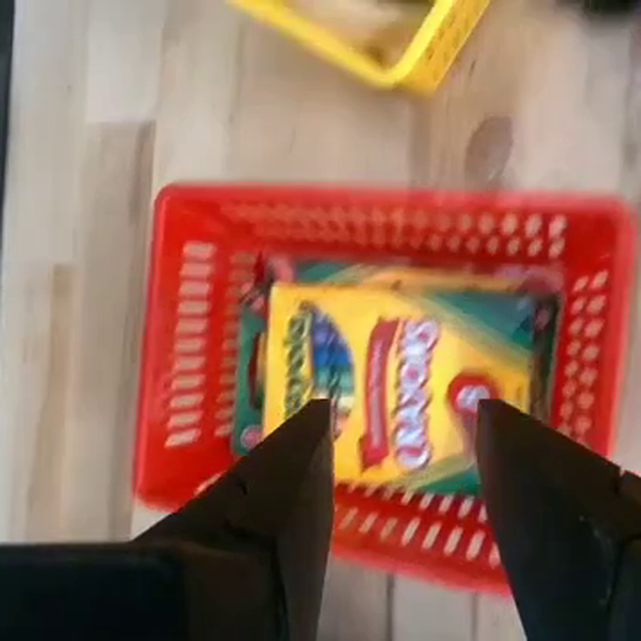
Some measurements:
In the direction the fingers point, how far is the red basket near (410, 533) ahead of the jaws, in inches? 2.3 inches
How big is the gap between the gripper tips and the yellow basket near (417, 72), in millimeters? 123 millimeters
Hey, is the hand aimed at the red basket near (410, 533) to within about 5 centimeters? No
